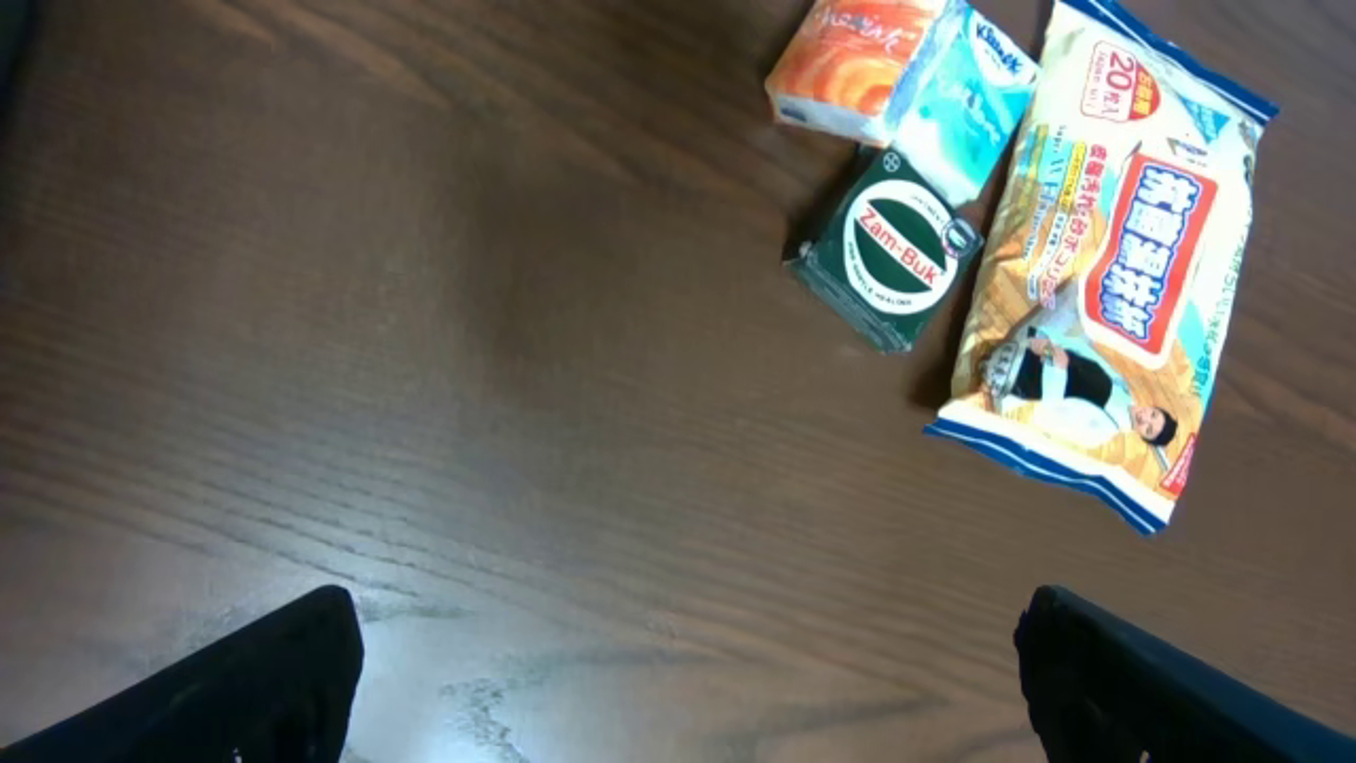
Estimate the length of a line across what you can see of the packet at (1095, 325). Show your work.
Actual span ≈ 21.7 cm
Edge pixels: (1050, 480), (1178, 49)
Span in pixels = √((1178 - 1050)² + (480 - 49)²) = 450 px
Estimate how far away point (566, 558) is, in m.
0.274
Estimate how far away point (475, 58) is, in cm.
26.4
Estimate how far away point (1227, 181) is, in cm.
30.7
